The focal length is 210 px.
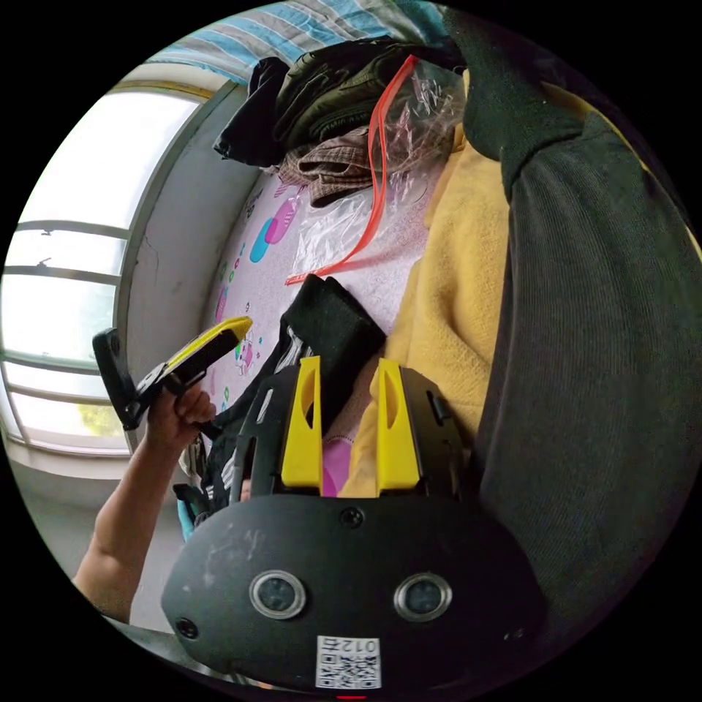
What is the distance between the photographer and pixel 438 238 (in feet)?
0.499

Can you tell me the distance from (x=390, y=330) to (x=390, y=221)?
0.499ft

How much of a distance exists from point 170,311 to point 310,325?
1.095 metres

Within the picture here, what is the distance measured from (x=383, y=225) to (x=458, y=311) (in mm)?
188

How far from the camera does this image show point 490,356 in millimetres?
114

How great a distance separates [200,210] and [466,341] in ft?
3.996

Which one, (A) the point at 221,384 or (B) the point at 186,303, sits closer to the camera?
(A) the point at 221,384

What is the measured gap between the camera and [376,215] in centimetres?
21.0

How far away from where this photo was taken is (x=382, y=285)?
25.1 cm

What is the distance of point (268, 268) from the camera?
48.3 centimetres

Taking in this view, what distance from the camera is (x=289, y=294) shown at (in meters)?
0.395

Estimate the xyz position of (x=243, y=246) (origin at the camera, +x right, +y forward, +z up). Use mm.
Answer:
(-407, 666, 433)

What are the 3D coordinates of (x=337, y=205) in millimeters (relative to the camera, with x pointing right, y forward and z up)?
(-20, 300, 267)

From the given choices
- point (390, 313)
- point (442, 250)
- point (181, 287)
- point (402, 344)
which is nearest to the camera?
point (442, 250)

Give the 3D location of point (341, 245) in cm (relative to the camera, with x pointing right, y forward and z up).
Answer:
(-1.2, 29.8, 18.0)

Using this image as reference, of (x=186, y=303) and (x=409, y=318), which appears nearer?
(x=409, y=318)

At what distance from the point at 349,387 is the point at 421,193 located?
0.274m

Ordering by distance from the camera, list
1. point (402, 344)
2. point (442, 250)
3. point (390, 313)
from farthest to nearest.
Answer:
1. point (390, 313)
2. point (402, 344)
3. point (442, 250)

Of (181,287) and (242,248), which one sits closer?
(242,248)

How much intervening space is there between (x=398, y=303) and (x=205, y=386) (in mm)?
978

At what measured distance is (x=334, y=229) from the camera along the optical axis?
1.018 ft

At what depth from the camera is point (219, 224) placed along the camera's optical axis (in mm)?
802

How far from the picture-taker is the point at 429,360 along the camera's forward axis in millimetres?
142
